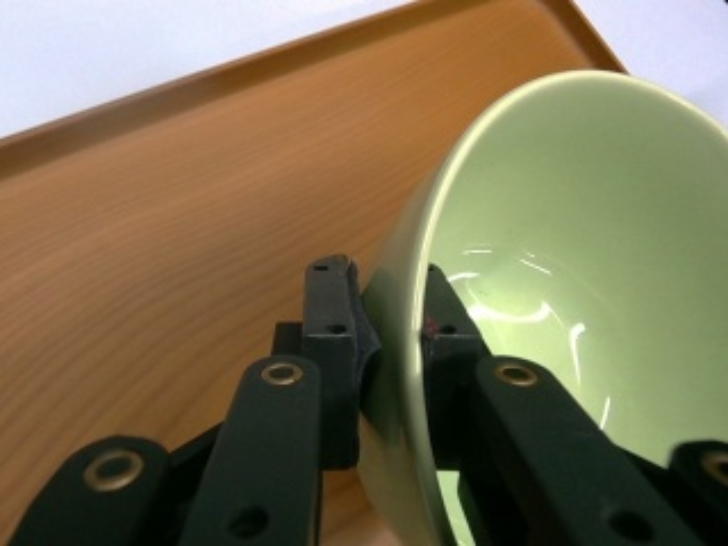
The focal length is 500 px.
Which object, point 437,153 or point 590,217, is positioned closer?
point 590,217

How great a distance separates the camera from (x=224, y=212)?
18.5 centimetres

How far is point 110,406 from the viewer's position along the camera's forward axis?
0.490ft

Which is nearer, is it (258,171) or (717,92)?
(258,171)

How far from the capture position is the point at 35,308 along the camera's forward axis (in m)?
0.148

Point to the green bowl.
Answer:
(613,308)

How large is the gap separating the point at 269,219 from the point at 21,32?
0.116 meters

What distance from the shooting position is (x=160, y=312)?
16.4 cm

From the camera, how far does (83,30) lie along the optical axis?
18.5 cm

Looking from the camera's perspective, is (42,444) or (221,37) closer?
(42,444)

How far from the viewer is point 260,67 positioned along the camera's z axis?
0.204 meters

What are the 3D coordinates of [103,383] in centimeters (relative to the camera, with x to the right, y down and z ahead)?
(-8.3, 3.5, 15.0)

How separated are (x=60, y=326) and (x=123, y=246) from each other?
3.3 centimetres

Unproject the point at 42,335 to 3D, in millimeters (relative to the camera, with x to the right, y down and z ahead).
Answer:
(-102, 20, 147)

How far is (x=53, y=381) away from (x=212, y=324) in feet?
0.172

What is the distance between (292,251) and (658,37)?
0.324 meters

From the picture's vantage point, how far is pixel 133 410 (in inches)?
5.97

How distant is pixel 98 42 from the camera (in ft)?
0.611
